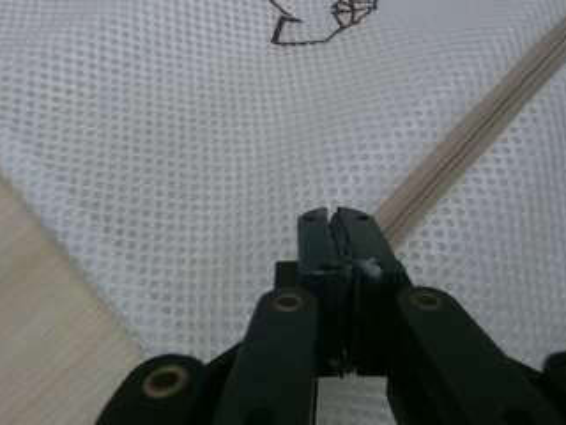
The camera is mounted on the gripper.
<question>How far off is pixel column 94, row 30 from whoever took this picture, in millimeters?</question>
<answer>Its depth is about 157 millimeters.</answer>
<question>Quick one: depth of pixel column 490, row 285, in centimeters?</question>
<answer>11.0 centimeters.</answer>
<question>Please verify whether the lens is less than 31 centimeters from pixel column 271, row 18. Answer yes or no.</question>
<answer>yes</answer>
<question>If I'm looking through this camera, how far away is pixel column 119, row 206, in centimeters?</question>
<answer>Roughly 12.5 centimeters.</answer>
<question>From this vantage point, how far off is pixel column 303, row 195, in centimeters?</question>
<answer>12.5 centimeters from the camera.</answer>
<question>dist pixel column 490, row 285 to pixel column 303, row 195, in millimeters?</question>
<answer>Close to 63 millimeters.</answer>
